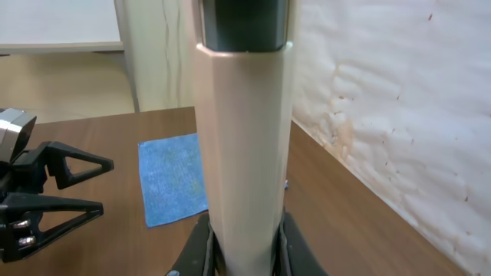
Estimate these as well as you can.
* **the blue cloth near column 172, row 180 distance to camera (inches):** 22.7
